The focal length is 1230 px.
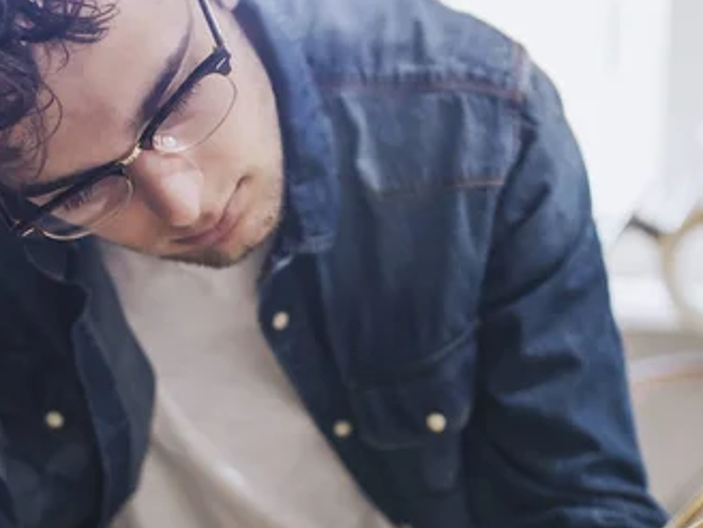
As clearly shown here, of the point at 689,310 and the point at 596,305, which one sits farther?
the point at 689,310

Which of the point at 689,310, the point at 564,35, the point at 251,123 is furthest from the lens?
the point at 564,35

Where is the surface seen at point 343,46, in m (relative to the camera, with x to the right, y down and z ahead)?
(0.00, -0.14, 0.80)

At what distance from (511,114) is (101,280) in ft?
0.94

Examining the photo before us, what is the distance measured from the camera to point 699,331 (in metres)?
1.48

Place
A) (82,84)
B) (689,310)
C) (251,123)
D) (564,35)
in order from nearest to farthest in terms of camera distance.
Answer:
(82,84)
(251,123)
(689,310)
(564,35)

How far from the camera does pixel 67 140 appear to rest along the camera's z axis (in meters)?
0.61

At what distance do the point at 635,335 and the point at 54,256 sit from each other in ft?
3.41

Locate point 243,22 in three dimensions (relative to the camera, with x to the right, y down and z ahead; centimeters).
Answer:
(-7, -15, 76)

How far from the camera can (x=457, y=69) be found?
795 mm

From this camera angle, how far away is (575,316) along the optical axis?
0.77 metres

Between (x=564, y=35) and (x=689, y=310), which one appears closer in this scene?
(x=689, y=310)

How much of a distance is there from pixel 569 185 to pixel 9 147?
1.19 ft

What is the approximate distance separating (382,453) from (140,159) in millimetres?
282

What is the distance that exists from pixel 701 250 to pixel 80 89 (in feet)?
4.42

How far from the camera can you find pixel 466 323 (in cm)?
78

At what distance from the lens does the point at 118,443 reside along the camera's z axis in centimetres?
81

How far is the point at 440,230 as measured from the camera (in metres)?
0.78

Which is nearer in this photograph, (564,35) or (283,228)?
(283,228)

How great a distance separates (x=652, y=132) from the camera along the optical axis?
5.86ft

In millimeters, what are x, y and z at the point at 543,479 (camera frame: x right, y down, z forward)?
(119, 133, 758)

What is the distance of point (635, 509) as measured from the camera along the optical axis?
2.45ft

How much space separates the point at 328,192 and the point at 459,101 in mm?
103
